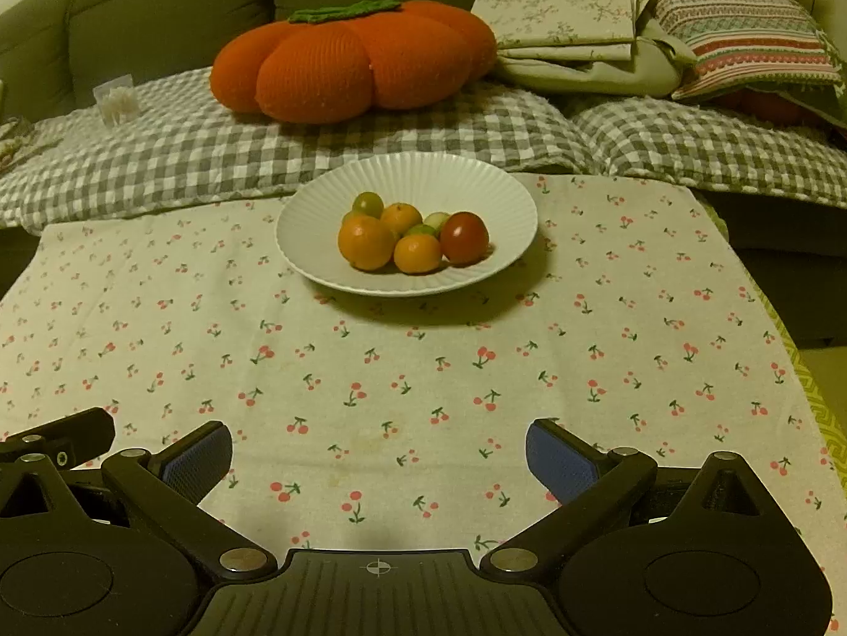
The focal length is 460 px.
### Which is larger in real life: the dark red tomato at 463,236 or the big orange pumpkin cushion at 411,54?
big orange pumpkin cushion

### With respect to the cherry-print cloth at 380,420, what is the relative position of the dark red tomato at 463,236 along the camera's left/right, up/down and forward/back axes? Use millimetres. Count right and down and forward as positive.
(+59, -120, +46)

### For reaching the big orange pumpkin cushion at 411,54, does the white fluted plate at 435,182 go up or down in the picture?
up

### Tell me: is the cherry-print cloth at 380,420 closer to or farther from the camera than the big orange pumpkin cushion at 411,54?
closer

